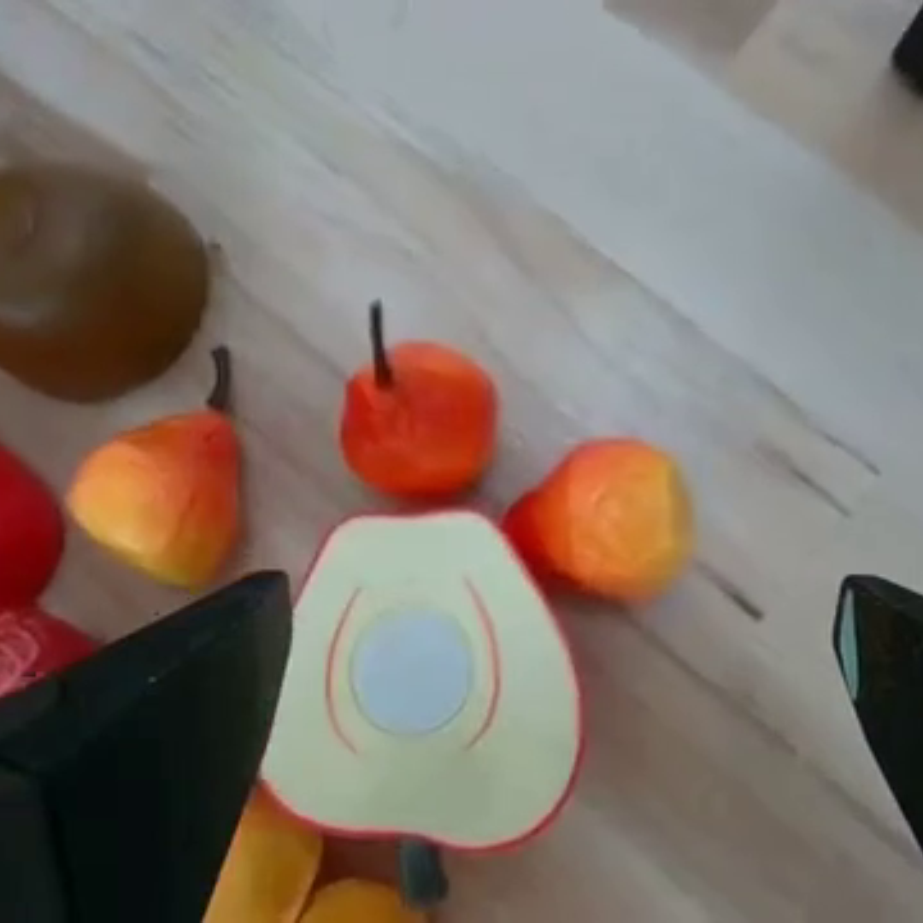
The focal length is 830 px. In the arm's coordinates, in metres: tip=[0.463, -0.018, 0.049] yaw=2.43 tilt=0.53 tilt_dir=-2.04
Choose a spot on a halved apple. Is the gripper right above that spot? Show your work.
Halved apple: pixel (416, 678)
Where the gripper would land: (580, 603)
Offset right in the picture ≈ -0.027 m
Offset up in the picture ≈ -0.013 m
Picture right, in the arm's axes = (cos(yaw), sin(yaw)) = (cos(2.43), sin(2.43)) = (-0.757, 0.653)
Picture up, in the arm's axes = (-sin(yaw), cos(yaw)) = (-0.653, -0.757)
Move = offset right * picture right + offset up * picture up = -0.027 * (-0.757, 0.653) + (-0.013) * (-0.653, -0.757) = (0.029, -0.008) m
Target = tip + move = (0.463, -0.018) + (0.029, -0.008) = (0.492, -0.026) m
Distance to move = sqrt(0.029^2 + (-0.008)^2) = 0.030 m
Lined up (within 0.02 m)? 0.030 >= 0.02, so no
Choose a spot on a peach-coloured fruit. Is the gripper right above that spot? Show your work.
Peach-coloured fruit: pixel (608, 516)
Where the gripper would land: (580, 603)
Offset right in the picture ≈ 0.005 m
Offset up in the picture ≈ 0.014 m
Picture right, in the arm's axes = (cos(yaw), sin(yaw)) = (cos(2.43), sin(2.43)) = (-0.757, 0.653)
Picture up, in the arm's axes = (-sin(yaw), cos(yaw)) = (-0.653, -0.757)
Move = offset right * picture right + offset up * picture up = 0.005 * (-0.757, 0.653) + 0.014 * (-0.653, -0.757) = (-0.013, -0.007) m
Target = tip + move = (0.463, -0.018) + (-0.013, -0.007) = (0.450, -0.025) m
Distance to move = sqrt((-0.013)^2 + (-0.007)^2) = 0.015 m
Lined up (within 0.02 m)? 0.015 < 0.02, so yes
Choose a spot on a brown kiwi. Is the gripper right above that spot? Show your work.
Brown kiwi: pixel (73, 278)
Where the gripper would land: (580, 603)
Offset right in the picture ≈ -0.096 m
Offset up in the picture ≈ 0.060 m
Picture right, in the arm's axes = (cos(yaw), sin(yaw)) = (cos(2.43), sin(2.43)) = (-0.757, 0.653)
Picture up, in the arm's axes = (-sin(yaw), cos(yaw)) = (-0.653, -0.757)
Move = offset right * picture right + offset up * picture up = -0.096 * (-0.757, 0.653) + 0.060 * (-0.653, -0.757) = (0.033, -0.108) m
Target = tip + move = (0.463, -0.018) + (0.033, -0.108) = (0.496, -0.126) m
Distance to move = sqrt(0.033^2 + (-0.108)^2) = 0.113 m
Lined up (within 0.02 m)? 0.113 >= 0.02, so no
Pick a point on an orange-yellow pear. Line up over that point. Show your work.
Orange-yellow pear: pixel (160, 501)
Where the gripper would land: (580, 603)
Offset right in the picture ≈ -0.076 m
Offset up in the picture ≈ 0.018 m
Picture right, in the arm's axes = (cos(yaw), sin(yaw)) = (cos(2.43), sin(2.43)) = (-0.757, 0.653)
Picture up, in the arm's axes = (-sin(yaw), cos(yaw)) = (-0.653, -0.757)
Move = offset right * picture right + offset up * picture up = -0.076 * (-0.757, 0.653) + 0.018 * (-0.653, -0.757) = (0.046, -0.063) m
Target = tip + move = (0.463, -0.018) + (0.046, -0.063) = (0.509, -0.081) m
Distance to move = sqrt(0.046^2 + (-0.063)^2) = 0.078 m
Lined up before the move (within 0.02 m)? 0.078 >= 0.02, so no
